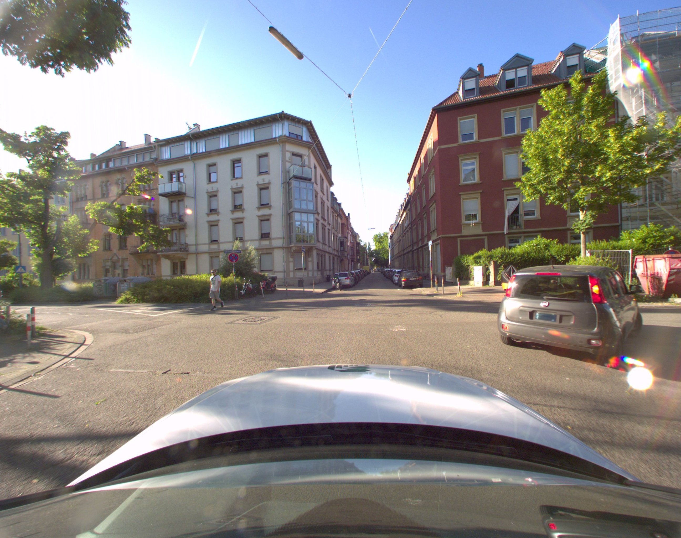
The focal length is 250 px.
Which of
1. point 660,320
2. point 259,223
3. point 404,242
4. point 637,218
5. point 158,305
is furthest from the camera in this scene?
point 404,242

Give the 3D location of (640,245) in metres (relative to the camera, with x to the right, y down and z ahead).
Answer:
(16.53, -1.21, 14.26)

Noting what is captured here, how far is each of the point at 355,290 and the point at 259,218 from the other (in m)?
13.1

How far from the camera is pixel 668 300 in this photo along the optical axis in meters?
9.10

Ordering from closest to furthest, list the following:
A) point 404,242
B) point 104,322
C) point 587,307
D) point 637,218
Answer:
point 587,307, point 104,322, point 637,218, point 404,242

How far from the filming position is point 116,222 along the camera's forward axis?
21440mm

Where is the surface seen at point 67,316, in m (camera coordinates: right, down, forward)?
(-12.26, 2.15, 11.23)

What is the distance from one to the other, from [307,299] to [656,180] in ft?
77.9

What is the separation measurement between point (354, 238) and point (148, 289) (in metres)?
64.0

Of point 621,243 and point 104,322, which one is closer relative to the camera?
point 104,322

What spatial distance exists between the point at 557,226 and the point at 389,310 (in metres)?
17.9

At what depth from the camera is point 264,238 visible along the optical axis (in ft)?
92.4

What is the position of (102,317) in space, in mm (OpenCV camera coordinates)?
(-10223, 2070, 10740)

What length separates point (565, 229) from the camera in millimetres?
18818

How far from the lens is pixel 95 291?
59.8ft

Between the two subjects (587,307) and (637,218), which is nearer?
(587,307)

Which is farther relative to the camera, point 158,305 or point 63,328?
point 158,305

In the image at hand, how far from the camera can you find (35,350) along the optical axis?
592 cm

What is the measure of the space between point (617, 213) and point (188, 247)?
126 ft

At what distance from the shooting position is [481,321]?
6909 mm

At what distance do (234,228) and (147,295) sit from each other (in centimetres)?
1258

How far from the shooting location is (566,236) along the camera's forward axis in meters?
18.8

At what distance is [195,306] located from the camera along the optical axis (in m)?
13.6
